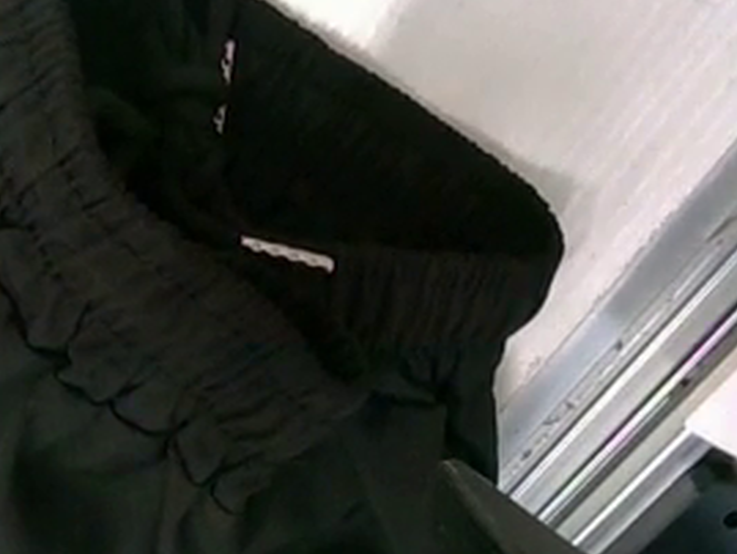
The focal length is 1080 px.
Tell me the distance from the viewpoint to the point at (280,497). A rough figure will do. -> The camera is 257 mm from the point at (280,497).
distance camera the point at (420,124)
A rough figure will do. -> It's roughly 244 mm from the lens.
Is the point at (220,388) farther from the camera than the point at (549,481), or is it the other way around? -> I'd go with the point at (549,481).
